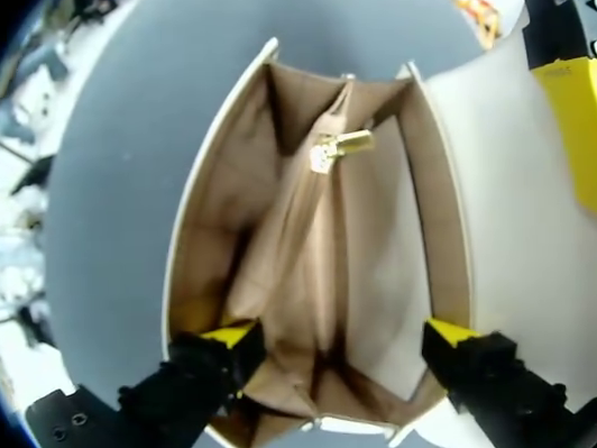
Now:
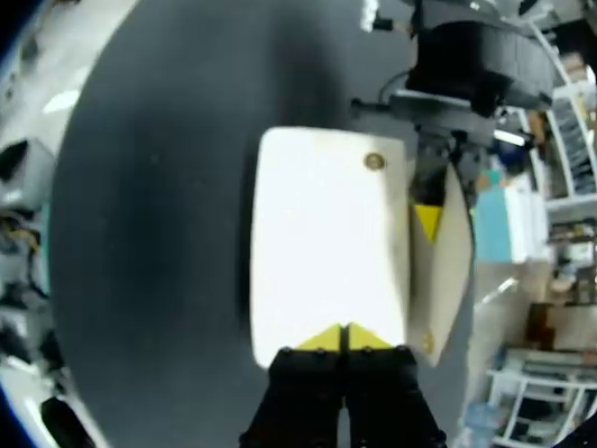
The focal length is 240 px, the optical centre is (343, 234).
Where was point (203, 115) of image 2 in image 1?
[178, 101]
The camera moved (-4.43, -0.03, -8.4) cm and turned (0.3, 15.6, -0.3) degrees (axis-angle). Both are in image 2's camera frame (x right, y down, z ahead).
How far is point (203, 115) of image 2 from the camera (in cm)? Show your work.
In image 1: (178, 101)
Lens distortion: too large to triangulate
Estimated depth ≈ 19.6 cm
